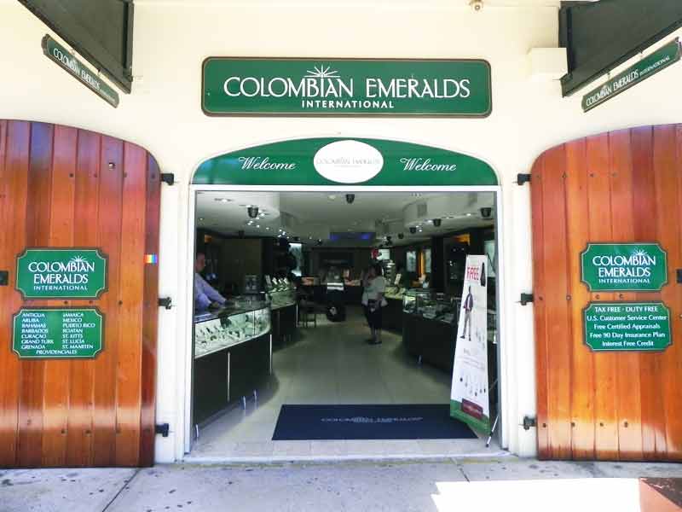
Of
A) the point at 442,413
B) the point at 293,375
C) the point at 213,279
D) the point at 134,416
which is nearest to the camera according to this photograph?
the point at 134,416

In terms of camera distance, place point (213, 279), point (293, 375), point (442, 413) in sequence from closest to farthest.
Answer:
point (442, 413) → point (293, 375) → point (213, 279)

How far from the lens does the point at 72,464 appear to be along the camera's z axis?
2760 mm

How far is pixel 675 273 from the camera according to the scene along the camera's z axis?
2.91 m

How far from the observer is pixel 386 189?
121 inches

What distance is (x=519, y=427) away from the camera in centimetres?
298

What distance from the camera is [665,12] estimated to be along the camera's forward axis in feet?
7.31

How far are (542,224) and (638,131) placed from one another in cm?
103

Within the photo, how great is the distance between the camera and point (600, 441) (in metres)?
2.89

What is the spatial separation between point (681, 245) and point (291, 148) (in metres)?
3.11

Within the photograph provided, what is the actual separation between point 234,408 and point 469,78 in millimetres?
3867

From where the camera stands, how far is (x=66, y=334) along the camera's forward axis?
9.15 feet

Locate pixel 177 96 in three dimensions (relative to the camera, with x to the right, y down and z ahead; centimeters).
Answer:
(-130, -128, 304)

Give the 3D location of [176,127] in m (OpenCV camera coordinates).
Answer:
(-1.31, -1.02, 3.03)

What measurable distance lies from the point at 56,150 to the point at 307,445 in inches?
118

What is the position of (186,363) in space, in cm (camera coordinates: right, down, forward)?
(-121, 84, 298)

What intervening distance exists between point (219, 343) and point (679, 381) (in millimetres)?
3859

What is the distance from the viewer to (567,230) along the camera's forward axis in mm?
2969

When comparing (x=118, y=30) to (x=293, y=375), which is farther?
(x=293, y=375)

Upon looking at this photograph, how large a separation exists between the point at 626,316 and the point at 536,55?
215 cm

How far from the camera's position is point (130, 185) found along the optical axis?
2869 millimetres

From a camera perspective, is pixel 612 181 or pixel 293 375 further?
pixel 293 375

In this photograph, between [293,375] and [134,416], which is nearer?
[134,416]
